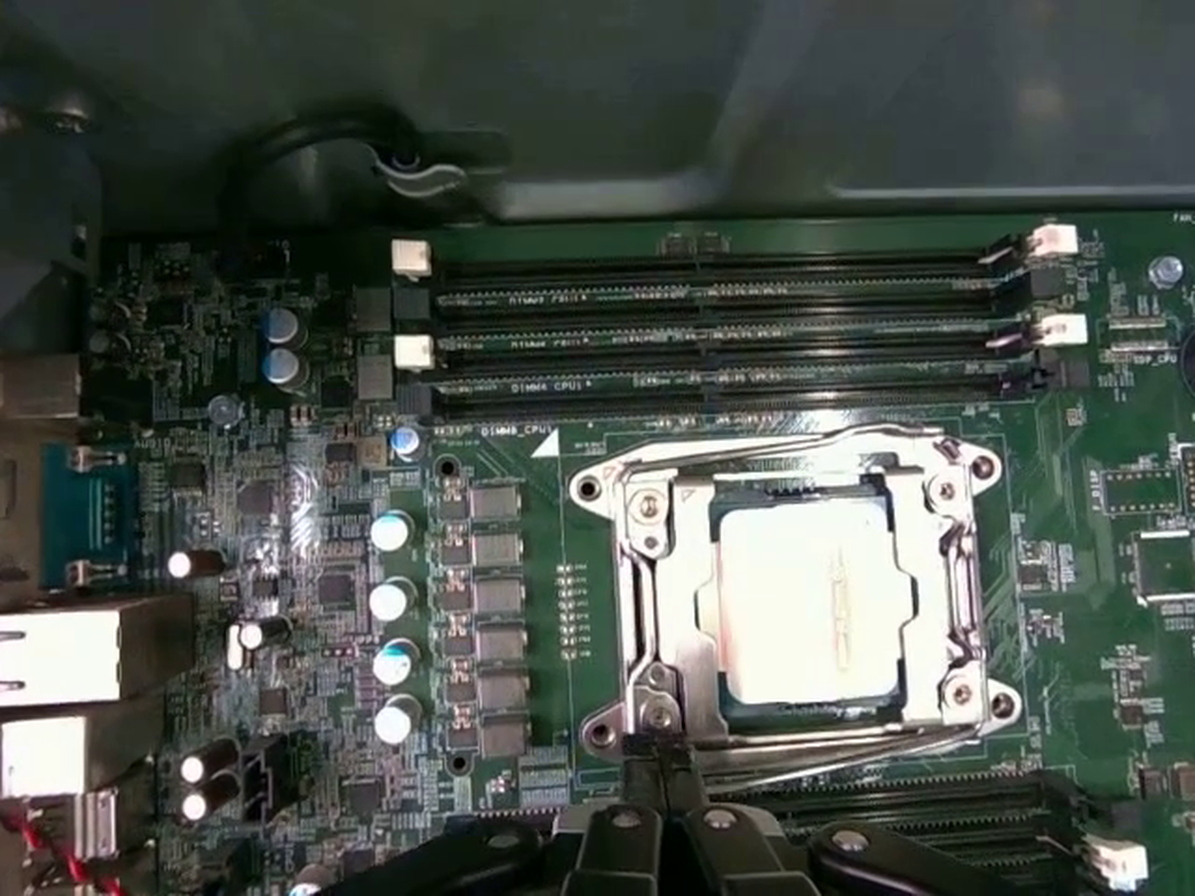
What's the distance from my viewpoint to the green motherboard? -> 16.7 cm
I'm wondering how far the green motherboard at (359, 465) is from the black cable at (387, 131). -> 7.1 cm
